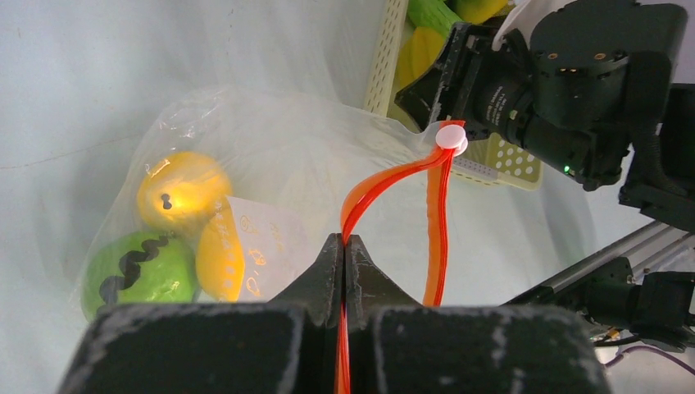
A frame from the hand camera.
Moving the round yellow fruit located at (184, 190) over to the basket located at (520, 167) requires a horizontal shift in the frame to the right.
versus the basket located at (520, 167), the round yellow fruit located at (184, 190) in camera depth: closer
